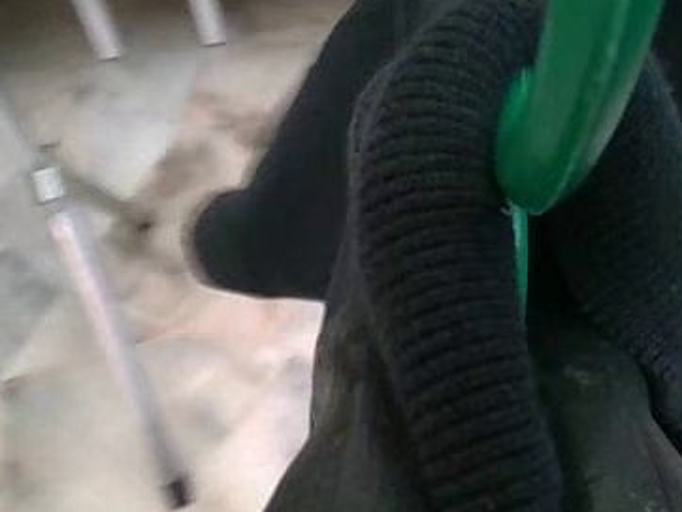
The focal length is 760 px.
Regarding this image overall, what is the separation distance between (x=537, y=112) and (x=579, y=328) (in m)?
0.031

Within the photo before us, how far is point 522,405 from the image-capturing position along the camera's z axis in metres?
0.058

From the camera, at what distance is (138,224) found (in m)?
1.096

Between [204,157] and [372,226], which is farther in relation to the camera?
[204,157]

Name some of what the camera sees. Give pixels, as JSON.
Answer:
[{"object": "green hanger", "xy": [588, 42]}]

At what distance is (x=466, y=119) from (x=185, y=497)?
822 mm

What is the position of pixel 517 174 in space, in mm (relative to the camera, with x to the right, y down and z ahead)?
(15, -7, 64)

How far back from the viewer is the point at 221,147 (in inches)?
47.44

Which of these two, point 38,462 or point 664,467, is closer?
point 664,467

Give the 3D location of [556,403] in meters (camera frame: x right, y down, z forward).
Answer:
(0.020, 0.014, 0.067)

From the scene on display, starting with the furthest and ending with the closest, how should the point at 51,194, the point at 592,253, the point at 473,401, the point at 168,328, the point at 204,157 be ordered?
the point at 204,157
the point at 168,328
the point at 51,194
the point at 592,253
the point at 473,401

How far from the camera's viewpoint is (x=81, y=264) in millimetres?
754

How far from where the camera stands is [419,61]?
0.212 ft

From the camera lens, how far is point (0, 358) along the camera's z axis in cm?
97.4

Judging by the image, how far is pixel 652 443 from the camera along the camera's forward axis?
0.205 feet

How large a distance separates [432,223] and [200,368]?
0.900 meters

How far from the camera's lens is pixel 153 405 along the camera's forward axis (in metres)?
0.779
